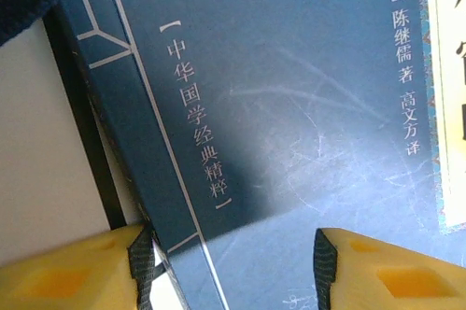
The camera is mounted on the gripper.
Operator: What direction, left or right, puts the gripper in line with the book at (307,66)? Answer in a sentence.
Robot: The lateral correction needed for the book at (307,66) is to the right.
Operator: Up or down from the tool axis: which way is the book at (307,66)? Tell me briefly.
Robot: Move up.
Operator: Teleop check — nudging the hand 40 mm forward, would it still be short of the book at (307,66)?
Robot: no
